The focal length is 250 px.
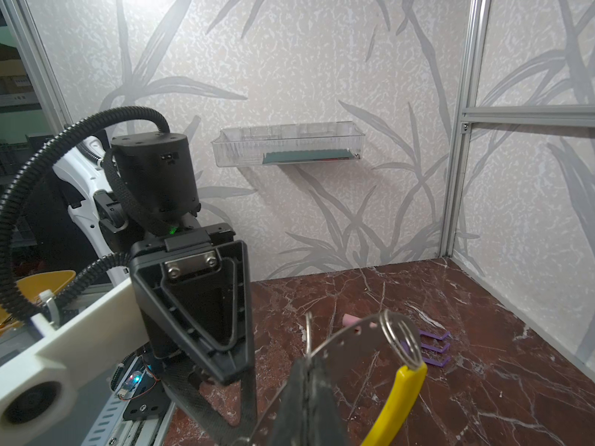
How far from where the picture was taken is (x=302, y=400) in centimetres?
7.1

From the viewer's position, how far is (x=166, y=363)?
180mm

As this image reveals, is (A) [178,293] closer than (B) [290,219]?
Yes

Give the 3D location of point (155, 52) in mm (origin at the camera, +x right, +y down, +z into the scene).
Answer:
(-336, -378, 609)

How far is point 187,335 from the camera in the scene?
4.75 inches

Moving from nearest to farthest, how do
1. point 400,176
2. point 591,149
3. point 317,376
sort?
point 317,376
point 591,149
point 400,176

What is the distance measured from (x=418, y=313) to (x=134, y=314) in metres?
0.58

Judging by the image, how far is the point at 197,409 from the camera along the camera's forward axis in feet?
0.50

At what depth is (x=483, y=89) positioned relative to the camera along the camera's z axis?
24.11 inches

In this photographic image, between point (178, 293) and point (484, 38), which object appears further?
point (484, 38)

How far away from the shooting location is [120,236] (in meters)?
0.25

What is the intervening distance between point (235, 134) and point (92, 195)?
16.49 inches

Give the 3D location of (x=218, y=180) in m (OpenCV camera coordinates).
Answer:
(-0.223, -0.112, 0.721)

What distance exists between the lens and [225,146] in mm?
576

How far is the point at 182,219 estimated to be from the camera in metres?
0.23

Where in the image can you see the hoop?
[402,344]

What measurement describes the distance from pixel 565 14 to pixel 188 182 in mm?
677

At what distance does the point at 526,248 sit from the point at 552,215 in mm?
92
